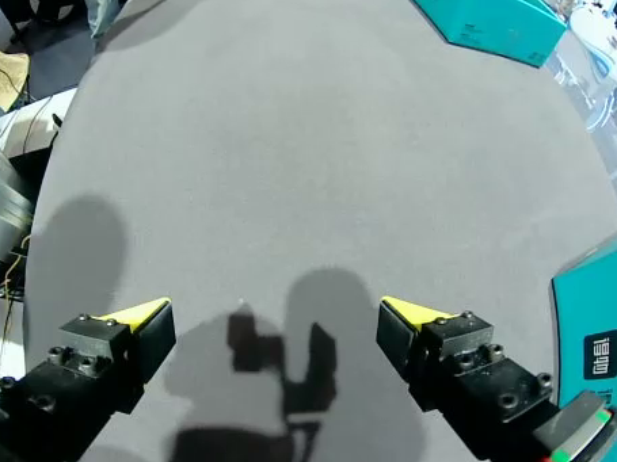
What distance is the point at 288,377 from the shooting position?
0.212 m

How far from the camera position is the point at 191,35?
1.096 feet

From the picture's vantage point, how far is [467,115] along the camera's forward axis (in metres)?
0.322

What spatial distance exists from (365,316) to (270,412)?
11.3 centimetres

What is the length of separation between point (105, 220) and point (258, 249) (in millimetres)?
161

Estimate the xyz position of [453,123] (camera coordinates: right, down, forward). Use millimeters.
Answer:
(188, -129, 313)

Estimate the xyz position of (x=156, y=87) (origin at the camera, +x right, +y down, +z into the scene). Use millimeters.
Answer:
(-191, -181, 295)

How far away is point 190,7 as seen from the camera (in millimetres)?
364

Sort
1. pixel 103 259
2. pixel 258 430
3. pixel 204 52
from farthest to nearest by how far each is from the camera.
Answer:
pixel 204 52 → pixel 103 259 → pixel 258 430

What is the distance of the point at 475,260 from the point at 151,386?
1.062ft

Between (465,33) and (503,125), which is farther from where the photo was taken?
(465,33)

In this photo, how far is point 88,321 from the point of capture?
7.0 centimetres

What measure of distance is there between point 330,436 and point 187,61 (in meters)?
0.456

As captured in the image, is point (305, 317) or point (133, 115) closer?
point (305, 317)

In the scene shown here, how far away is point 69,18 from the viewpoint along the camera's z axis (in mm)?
630

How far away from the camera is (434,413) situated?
208 mm

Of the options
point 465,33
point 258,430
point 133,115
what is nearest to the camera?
point 258,430

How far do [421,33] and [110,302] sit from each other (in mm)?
580

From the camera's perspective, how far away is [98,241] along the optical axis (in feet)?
0.749

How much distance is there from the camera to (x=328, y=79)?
1.041ft

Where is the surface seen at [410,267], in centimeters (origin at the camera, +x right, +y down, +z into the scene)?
(9.3, 3.5, 25.1)

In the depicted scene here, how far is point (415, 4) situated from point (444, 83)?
10.46 inches
